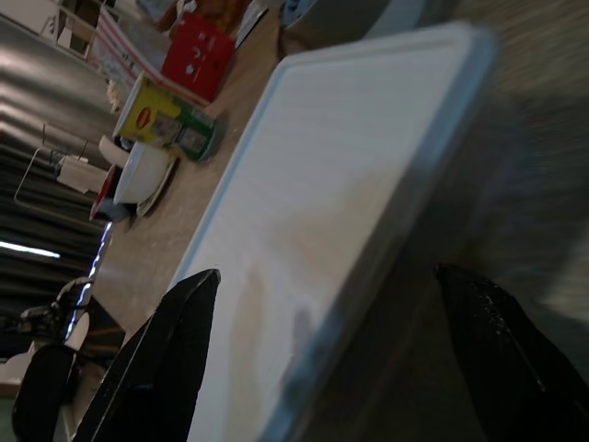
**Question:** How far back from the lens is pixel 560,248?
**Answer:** around 4.7 inches

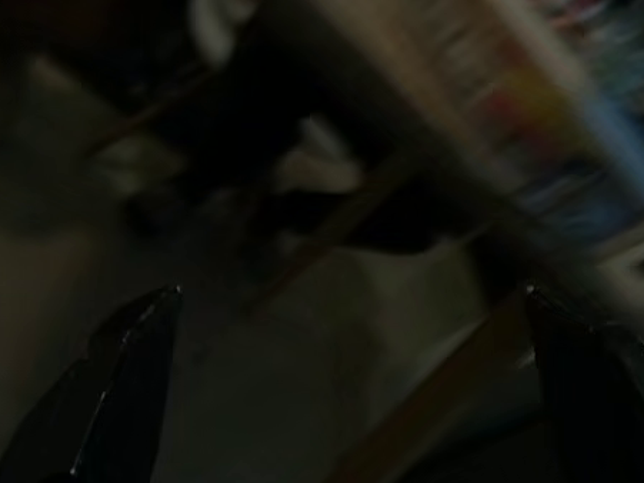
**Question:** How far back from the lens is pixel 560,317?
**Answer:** around 3.7 inches

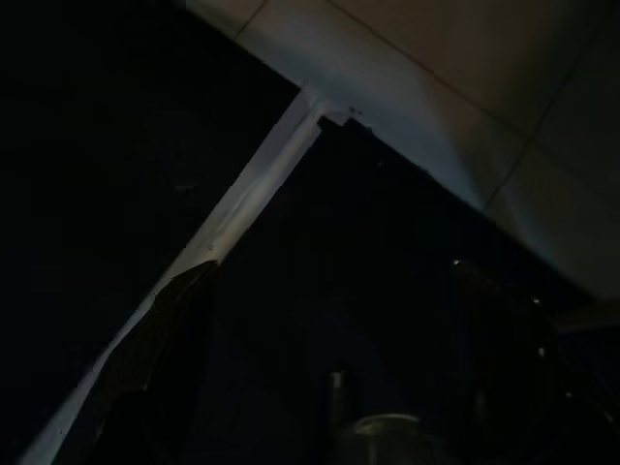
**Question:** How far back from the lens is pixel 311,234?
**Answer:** around 27.4 inches

